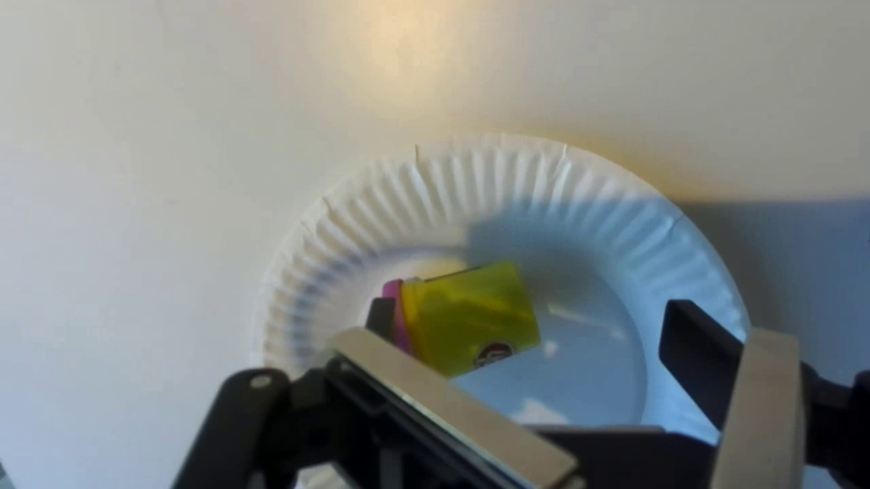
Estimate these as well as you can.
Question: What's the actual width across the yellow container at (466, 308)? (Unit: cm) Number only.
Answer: 5

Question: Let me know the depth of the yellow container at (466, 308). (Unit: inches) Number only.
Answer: 7

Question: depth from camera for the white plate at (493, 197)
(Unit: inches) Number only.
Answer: 8

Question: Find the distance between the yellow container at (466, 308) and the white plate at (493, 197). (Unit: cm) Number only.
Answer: 5

